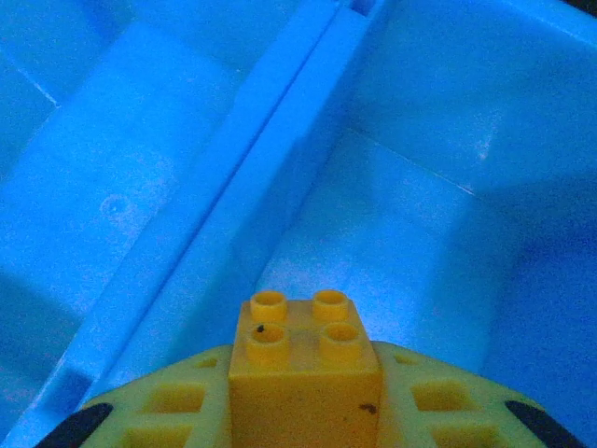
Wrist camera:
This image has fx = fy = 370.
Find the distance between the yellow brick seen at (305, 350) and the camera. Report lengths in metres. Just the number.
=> 0.079
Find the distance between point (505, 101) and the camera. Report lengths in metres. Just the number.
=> 0.151
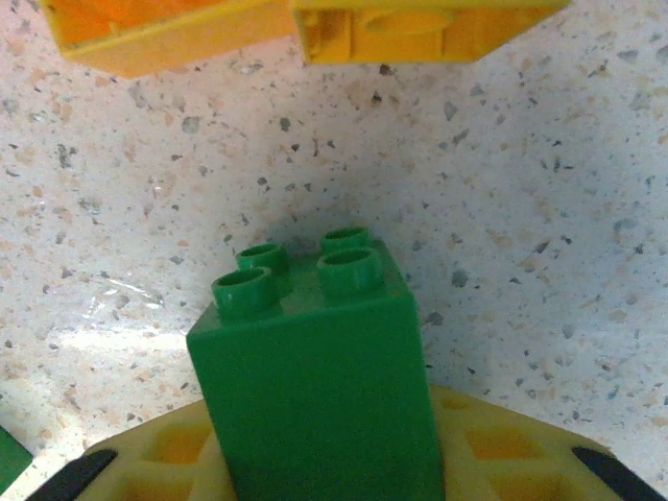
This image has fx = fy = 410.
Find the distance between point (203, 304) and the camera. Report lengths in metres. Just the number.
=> 0.087
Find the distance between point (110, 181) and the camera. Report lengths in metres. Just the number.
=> 0.080
